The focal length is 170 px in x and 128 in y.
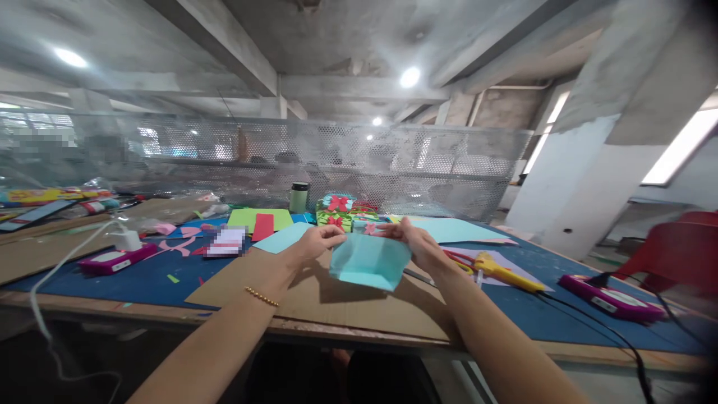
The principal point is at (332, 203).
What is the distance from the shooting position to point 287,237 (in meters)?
0.530

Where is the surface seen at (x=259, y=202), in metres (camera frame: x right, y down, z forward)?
(-0.365, -0.008, 0.879)

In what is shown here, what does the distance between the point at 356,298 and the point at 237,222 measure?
48.8 centimetres

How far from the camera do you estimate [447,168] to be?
722 millimetres

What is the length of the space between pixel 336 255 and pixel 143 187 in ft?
5.013

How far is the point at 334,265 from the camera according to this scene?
1.085 feet

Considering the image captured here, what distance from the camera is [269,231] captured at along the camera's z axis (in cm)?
56.7

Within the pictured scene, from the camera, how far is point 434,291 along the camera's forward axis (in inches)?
13.06

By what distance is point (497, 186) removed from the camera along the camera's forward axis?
0.744 m

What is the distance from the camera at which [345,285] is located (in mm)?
342

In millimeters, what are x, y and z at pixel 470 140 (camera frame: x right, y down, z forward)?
(529, -314, 664)

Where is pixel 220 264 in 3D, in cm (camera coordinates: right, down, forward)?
(-25.5, 18.6, 40.0)

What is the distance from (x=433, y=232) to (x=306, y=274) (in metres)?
0.510

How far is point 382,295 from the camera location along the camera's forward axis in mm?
317

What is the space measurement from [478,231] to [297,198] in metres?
0.713

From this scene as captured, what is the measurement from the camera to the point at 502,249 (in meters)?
0.540
